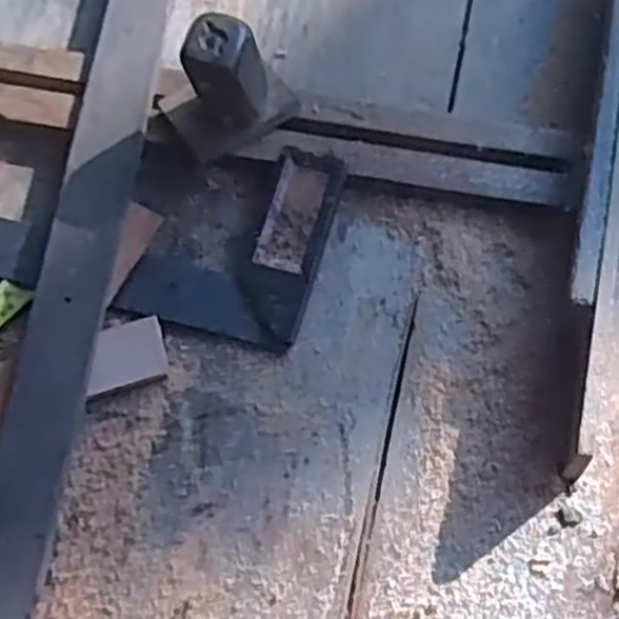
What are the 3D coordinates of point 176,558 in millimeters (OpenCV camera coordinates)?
(-69, 135, 461)

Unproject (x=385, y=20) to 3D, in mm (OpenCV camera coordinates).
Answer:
(58, -203, 600)

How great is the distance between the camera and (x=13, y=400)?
497 mm

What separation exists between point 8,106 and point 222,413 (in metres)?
0.247

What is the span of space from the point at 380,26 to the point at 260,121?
0.126 m

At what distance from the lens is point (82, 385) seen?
499 mm

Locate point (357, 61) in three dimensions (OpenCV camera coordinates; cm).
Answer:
(3.7, -16.9, 58.4)

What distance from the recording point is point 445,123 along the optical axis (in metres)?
0.541

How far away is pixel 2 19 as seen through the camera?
2.078 feet

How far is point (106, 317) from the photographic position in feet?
1.692

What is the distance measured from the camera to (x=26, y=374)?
500 millimetres

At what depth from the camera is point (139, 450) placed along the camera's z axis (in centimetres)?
49.1

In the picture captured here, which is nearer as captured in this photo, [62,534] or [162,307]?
[62,534]

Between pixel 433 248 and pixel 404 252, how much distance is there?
1.8cm

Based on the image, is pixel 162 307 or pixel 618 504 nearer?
pixel 618 504

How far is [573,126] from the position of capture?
0.525 m

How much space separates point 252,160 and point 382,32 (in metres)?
0.144

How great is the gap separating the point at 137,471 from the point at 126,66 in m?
0.258

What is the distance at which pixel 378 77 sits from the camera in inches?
22.68

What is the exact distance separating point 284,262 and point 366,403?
9.8cm
